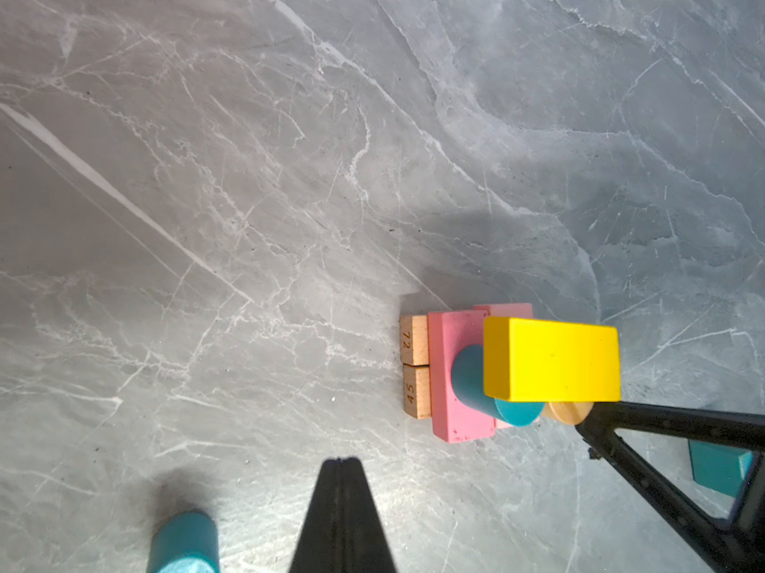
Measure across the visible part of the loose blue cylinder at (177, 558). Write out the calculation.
Real size ≈ 2.7 cm
Opposite edges: (148, 558), (218, 558)
Apparent size = 218 - 148 = 70 px
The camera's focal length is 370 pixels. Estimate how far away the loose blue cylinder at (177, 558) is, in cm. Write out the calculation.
Distance from the camera = focal length · real size / apparent size = 370 · 2.7 / 70 = 14.3 cm
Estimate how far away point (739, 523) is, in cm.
14.6
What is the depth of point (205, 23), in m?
0.189
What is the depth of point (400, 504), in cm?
20.5
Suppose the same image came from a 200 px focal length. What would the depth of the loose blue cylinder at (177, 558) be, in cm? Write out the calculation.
Distance from the camera = focal length · real size / apparent size = 200 · 2.7 / 70 = 7.7 cm
